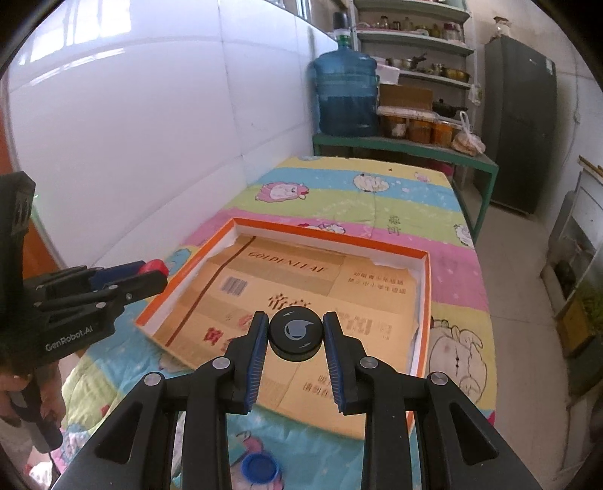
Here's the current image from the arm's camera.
the black bottle cap located at (297, 334) or point (340, 224) nearer to camera
Reply in plain English.
The black bottle cap located at (297, 334) is nearer the lens.
From where this photo was taken, how far away is point (259, 359)? Reply in plain English.
Looks like 8.9 cm.
How far does point (320, 75) lie from the point of view of this shot? Reply in plain English.
That's 74.0 cm.
Can you see whether point (111, 357) or point (293, 340) is farther from the camera? Reply in plain English.
Point (111, 357) is the more distant one.
